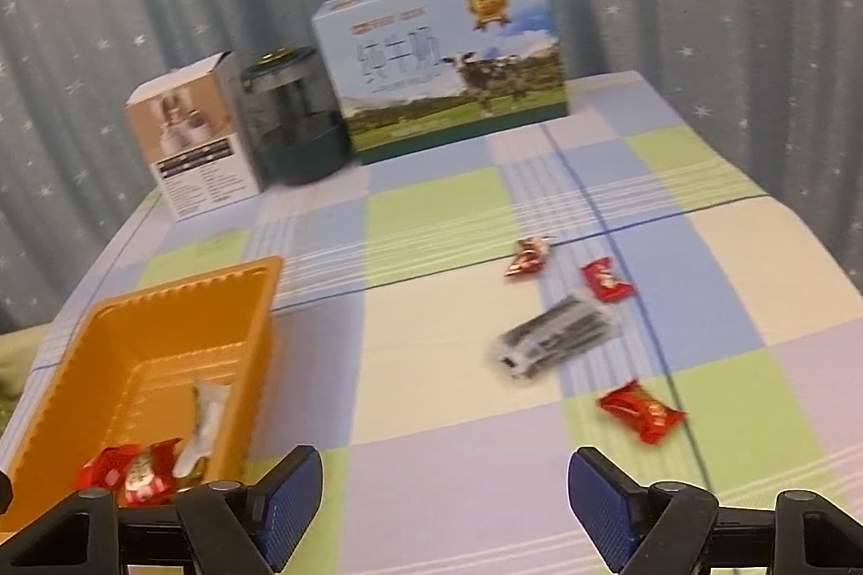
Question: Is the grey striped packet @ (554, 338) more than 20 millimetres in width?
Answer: Yes

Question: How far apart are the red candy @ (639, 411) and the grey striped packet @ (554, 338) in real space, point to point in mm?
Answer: 83 millimetres

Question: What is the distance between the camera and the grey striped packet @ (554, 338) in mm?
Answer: 398 millimetres

